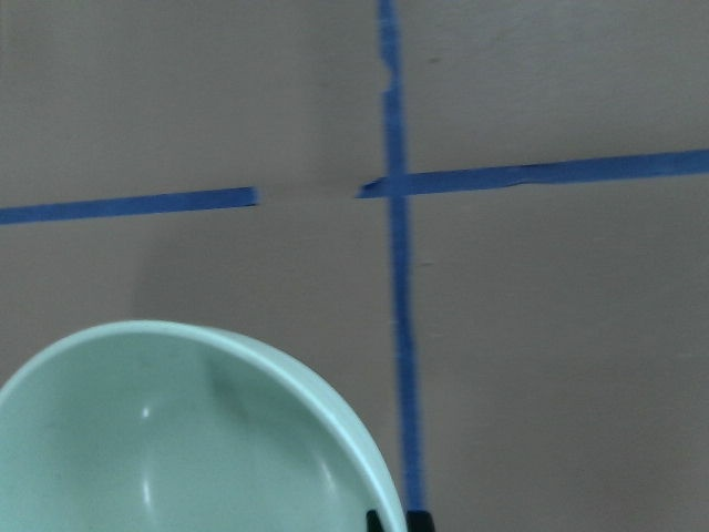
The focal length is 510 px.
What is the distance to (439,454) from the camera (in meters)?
0.233

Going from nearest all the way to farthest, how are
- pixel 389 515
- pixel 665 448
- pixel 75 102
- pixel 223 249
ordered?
pixel 389 515 < pixel 665 448 < pixel 223 249 < pixel 75 102

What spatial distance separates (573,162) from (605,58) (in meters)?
0.047

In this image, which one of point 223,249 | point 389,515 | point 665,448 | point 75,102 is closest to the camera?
point 389,515

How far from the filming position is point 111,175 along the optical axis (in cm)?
28.3

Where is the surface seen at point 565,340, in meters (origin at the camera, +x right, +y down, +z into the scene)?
(0.090, 0.033, 0.221)

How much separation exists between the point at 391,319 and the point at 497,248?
0.191 feet

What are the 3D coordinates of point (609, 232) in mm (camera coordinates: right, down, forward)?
(108, -14, 218)

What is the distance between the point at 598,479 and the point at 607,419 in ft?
0.084

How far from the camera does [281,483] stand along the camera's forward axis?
188 millimetres

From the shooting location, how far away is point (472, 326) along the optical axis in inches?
9.09

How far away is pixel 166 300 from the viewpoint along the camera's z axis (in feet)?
0.891

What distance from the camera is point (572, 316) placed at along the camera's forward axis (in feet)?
0.723

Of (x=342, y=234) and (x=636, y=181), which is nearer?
(x=636, y=181)

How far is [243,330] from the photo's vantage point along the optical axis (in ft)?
0.851

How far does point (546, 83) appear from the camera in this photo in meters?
0.226

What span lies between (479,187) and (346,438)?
0.414 ft

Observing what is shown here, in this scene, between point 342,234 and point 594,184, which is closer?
point 594,184

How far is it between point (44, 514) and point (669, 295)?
0.250m

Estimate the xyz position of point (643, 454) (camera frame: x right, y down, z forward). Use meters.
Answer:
(0.119, 0.079, 0.212)

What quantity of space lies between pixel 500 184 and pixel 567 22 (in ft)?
0.250

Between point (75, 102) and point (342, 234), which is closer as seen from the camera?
point (342, 234)

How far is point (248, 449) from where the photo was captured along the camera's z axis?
0.623ft
